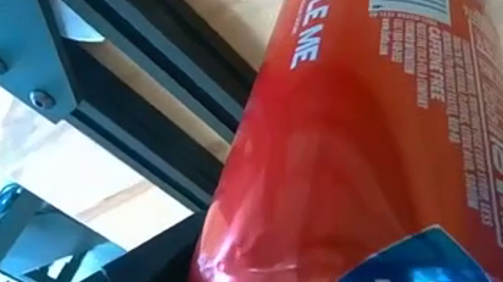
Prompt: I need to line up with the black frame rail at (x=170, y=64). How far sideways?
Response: left: 6 cm

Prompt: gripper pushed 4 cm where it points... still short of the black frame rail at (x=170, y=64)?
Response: yes

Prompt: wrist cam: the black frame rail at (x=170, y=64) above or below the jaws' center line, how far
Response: up: 3 cm

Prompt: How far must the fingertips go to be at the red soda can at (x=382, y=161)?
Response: 4 cm

